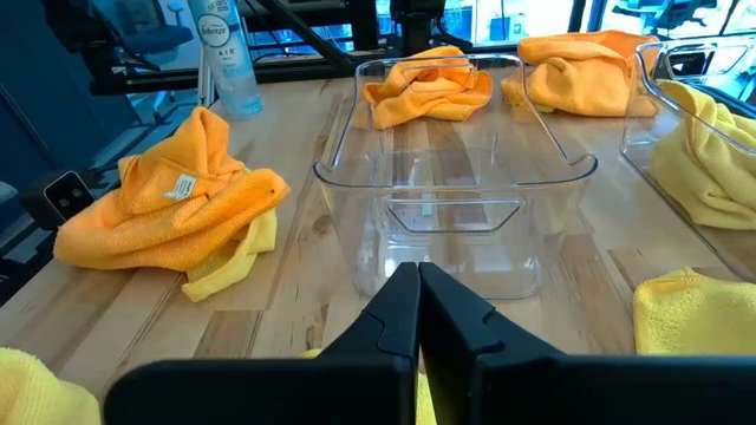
Q1. After turning this image 90 degrees to the left, is the orange towel at 190,198 in the bottom or top half?
a: bottom
b: top
A1. a

Q2. Would tapping the orange towel at 190,198 from the left move it closer to the middle of the image?
a: no
b: yes
A2. b

